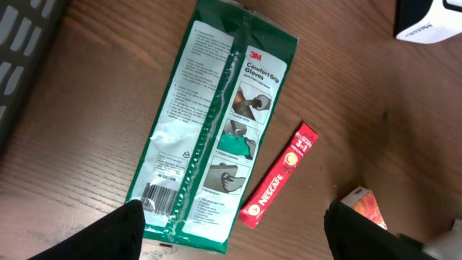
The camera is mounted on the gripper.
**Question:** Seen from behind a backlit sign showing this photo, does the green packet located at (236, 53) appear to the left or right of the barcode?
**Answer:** left

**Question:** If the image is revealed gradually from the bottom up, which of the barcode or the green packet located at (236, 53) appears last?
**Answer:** the green packet

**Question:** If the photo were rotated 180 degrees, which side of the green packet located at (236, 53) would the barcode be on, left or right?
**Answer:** right

